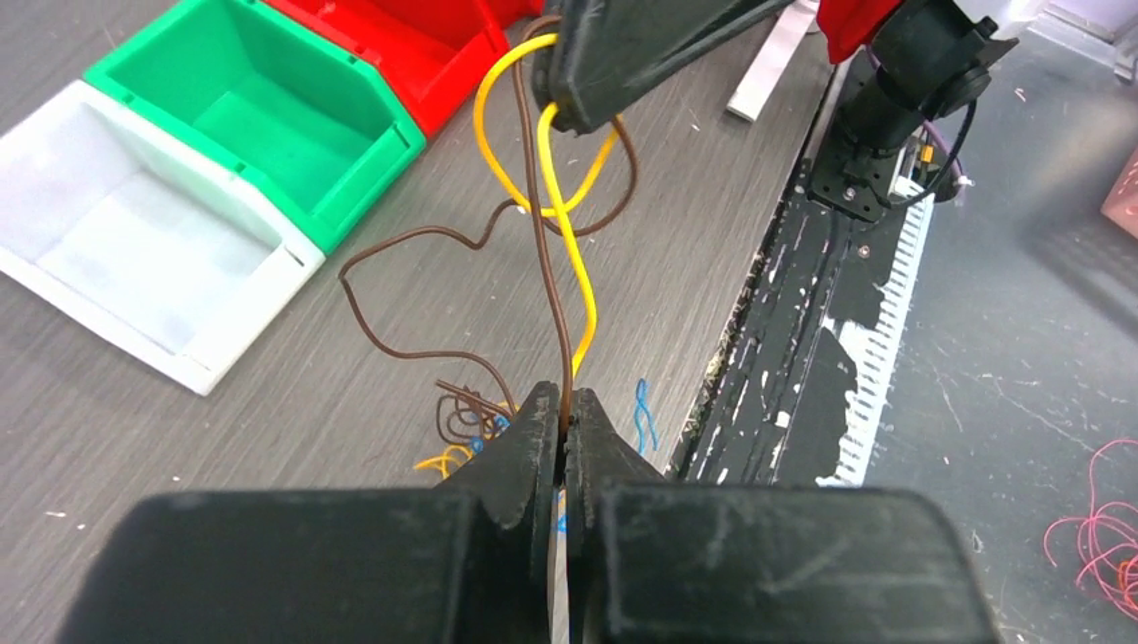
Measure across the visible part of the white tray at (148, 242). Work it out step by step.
True span ≈ 12.3 cm
Opposite edges: (79, 322), (194, 150)
Span in pixels = √((194 − 79)² + (322 − 150)²) = 207 px
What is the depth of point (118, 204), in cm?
42.2
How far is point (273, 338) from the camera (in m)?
0.409
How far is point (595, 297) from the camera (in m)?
0.457
